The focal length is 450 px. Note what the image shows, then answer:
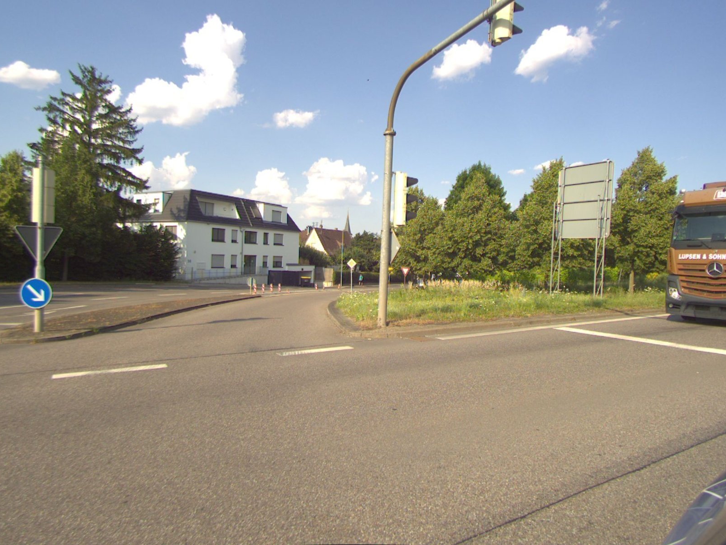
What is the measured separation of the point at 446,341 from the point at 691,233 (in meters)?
9.40

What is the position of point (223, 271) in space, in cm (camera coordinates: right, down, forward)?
(-1629, -9, 5230)

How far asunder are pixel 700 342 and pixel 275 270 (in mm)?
50714

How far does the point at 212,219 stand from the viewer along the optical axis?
50.3 metres

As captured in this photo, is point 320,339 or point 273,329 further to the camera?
point 273,329

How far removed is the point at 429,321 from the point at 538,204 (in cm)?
2530

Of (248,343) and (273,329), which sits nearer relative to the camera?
(248,343)

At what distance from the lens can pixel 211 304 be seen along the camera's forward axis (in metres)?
21.3

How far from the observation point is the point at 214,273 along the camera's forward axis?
168ft

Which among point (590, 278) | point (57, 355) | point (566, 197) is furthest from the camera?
point (590, 278)

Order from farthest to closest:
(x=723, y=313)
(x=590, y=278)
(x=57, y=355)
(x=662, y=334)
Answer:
(x=590, y=278) > (x=723, y=313) > (x=662, y=334) > (x=57, y=355)

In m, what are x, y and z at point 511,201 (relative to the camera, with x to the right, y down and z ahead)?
(20.75, -9.56, 63.22)

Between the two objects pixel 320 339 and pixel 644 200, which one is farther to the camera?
pixel 644 200

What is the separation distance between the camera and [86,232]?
104 ft

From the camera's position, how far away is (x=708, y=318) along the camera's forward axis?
12.3 m

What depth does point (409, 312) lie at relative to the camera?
38.9 feet

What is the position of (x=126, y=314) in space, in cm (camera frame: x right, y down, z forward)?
(-701, 121, 1327)

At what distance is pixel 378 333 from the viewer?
366 inches

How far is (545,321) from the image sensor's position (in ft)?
38.6

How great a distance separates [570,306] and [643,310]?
2967 mm

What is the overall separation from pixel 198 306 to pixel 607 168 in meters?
17.2

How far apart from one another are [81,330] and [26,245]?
27688mm

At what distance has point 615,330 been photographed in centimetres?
1035
